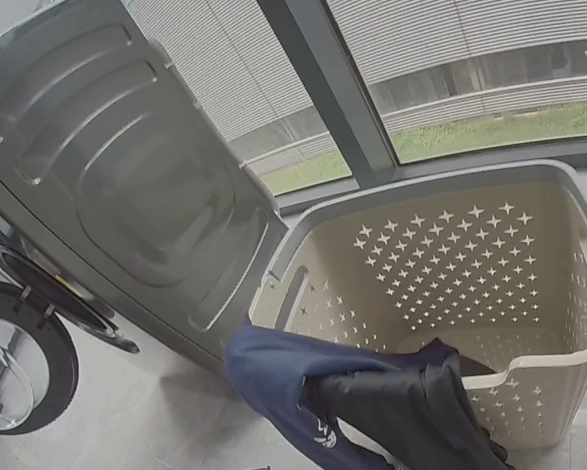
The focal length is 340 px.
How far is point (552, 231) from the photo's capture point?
336mm

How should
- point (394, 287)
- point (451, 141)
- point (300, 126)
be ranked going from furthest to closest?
point (300, 126) > point (451, 141) > point (394, 287)

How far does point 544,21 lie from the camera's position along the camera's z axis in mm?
597

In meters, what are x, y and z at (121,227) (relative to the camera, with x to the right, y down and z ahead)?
(-0.281, -0.019, 0.565)

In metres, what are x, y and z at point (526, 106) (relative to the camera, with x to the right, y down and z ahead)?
(0.588, -0.380, 0.756)

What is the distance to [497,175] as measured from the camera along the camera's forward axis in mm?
343

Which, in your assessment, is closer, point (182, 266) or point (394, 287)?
point (394, 287)

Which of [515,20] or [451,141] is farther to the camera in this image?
[451,141]

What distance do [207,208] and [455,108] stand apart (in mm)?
694

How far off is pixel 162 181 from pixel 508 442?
2.286 ft

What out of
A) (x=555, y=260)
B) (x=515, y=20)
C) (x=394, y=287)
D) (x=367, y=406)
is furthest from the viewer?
(x=515, y=20)

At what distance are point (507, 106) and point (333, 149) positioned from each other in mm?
562

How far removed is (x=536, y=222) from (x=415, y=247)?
176mm

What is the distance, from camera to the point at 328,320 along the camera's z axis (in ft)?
1.680

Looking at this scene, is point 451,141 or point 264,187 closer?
point 264,187

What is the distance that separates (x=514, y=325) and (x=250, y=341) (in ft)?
1.529

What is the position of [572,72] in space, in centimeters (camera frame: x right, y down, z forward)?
(64.6, -45.6, 63.3)

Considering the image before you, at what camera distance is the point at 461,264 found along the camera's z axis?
45.9 centimetres

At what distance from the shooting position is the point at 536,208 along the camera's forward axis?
0.337 metres

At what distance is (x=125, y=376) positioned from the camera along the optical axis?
1285 mm

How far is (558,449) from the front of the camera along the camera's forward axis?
0.328m

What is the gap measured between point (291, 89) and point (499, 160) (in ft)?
2.129

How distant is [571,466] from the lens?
0.977 feet
